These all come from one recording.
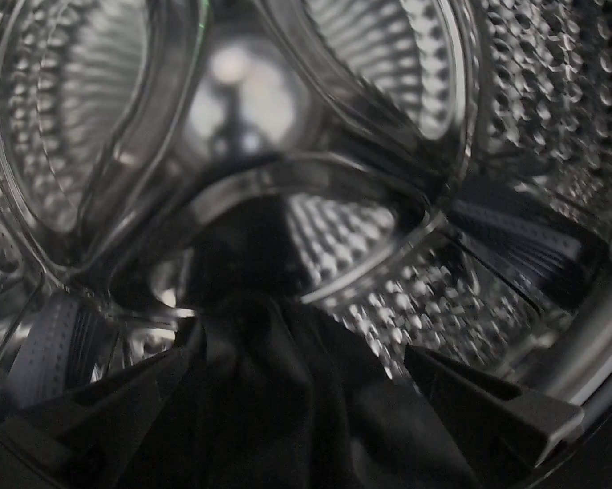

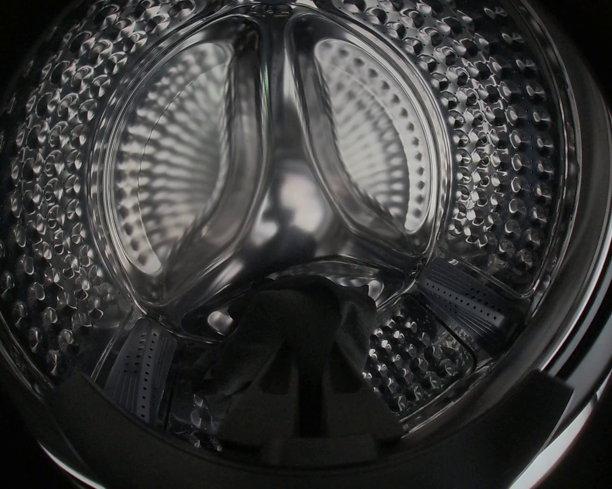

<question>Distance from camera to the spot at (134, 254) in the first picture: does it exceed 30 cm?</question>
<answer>no</answer>
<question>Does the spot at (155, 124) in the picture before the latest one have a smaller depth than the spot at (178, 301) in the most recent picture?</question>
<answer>yes</answer>
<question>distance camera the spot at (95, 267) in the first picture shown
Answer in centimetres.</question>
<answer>16.6</answer>
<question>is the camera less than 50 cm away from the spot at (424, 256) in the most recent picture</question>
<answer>yes</answer>
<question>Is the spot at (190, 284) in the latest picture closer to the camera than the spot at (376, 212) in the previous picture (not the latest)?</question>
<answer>yes</answer>
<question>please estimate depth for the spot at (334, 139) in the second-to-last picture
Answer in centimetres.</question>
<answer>18.1</answer>
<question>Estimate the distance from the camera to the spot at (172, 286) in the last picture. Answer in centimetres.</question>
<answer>16.7</answer>
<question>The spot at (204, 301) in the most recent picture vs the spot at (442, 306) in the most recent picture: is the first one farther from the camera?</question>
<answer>no</answer>
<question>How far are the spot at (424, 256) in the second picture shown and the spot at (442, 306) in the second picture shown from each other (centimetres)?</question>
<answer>8.8</answer>
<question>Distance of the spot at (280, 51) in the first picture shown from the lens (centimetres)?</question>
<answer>12.6</answer>
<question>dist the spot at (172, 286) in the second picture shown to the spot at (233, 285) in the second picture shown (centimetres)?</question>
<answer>8.3</answer>
